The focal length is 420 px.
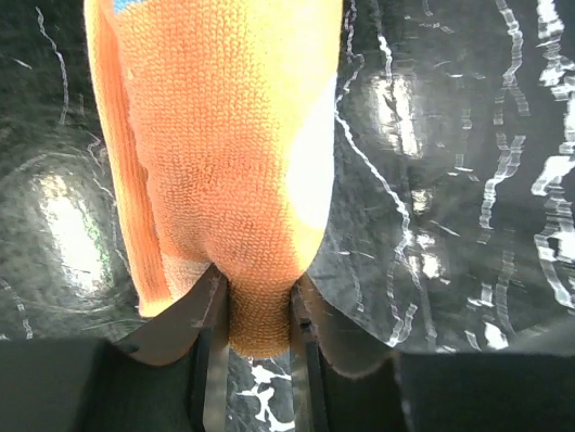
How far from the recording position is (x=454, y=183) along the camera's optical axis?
0.19 m

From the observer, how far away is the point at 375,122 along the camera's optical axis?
6.82 inches

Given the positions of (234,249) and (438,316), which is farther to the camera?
(438,316)

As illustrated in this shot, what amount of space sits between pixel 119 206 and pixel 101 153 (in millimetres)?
32

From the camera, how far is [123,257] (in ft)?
0.52

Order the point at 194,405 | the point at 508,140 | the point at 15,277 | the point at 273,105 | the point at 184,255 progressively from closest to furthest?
the point at 194,405 → the point at 273,105 → the point at 184,255 → the point at 15,277 → the point at 508,140

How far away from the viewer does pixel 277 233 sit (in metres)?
0.11

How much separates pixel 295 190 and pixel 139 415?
0.233ft

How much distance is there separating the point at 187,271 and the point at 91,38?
0.07 meters

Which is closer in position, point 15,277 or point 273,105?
point 273,105

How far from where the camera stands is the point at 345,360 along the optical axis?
7.1 centimetres

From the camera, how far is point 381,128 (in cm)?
17.4

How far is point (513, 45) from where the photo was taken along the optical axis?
18.2 cm

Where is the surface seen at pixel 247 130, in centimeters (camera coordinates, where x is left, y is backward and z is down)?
(0.9, -10.0, -2.0)

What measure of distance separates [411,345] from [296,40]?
0.15 metres

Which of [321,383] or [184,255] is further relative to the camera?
[184,255]

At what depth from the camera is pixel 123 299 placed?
0.524 feet

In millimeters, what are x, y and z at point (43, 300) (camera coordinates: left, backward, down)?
(91, -153, 32)

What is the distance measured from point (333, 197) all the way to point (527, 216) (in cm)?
9.6

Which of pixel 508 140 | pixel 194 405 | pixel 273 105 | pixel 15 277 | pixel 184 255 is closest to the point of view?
pixel 194 405

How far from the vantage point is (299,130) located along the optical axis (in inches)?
4.14

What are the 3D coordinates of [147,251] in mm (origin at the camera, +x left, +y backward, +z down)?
(44, -131, 11)

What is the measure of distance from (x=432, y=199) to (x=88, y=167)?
139 millimetres
